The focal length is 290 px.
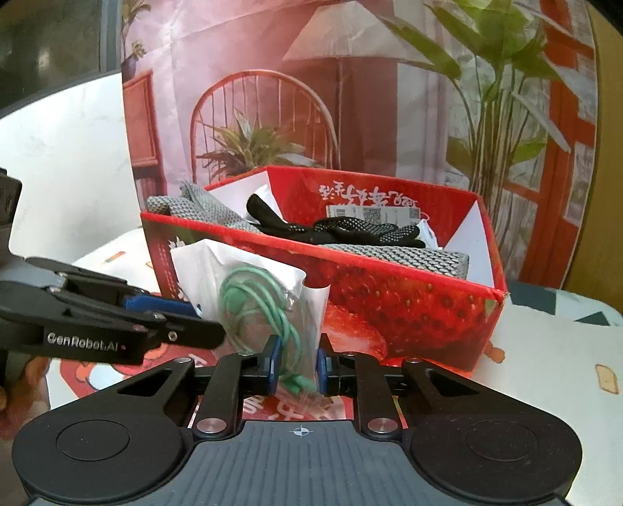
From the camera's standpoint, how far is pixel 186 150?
70.5cm

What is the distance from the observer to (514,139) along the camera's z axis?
36.3cm

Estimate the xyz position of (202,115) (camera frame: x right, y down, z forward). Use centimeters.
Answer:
(-24.8, -39.2, 62.9)

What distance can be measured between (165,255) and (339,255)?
17.9 cm

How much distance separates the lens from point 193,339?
0.527 feet

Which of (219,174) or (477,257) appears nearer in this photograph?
(477,257)

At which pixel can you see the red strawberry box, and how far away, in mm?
(409,308), 156 mm

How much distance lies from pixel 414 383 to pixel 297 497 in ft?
0.163

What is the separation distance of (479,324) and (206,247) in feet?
0.511

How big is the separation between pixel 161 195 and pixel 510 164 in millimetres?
928

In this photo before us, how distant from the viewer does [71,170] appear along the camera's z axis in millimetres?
833

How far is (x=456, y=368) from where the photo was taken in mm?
158

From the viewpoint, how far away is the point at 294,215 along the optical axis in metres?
0.437

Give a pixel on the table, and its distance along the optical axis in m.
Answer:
(545, 350), 0.236 m

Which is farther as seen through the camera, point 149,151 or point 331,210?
point 149,151

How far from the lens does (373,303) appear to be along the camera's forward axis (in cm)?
16.7

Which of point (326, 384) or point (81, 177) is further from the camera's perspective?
point (81, 177)

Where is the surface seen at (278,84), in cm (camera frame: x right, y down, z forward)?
(-4.7, -38.6, 51.2)

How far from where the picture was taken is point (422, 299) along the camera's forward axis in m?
0.149
